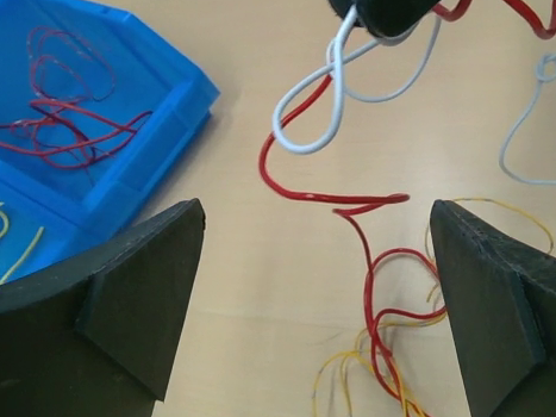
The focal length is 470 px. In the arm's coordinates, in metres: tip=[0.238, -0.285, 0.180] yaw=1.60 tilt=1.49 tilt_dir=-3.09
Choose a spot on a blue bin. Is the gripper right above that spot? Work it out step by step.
Blue bin: at (83, 205)
Where the gripper would land: (416, 330)
Gap right in the picture ≈ -0.224 m
Gap up in the picture ≈ 0.093 m
Picture right, in the arm's axes = (cos(yaw), sin(yaw)) = (cos(1.60), sin(1.60)) = (-0.029, 1.000)
Picture up, in the arm's axes = (-sin(yaw), cos(yaw)) = (-1.000, -0.029)
Move = gap right * picture right + gap up * picture up = -0.224 * (-0.029, 1.000) + 0.093 * (-1.000, -0.029) = (-0.087, -0.227) m
New position = tip + move = (0.238, -0.285) + (-0.087, -0.227) = (0.151, -0.512) m
Length of the move = sqrt((-0.087)^2 + (-0.227)^2) = 0.243 m
Lined up (within 0.02 m)? 0.243 >= 0.02, so no
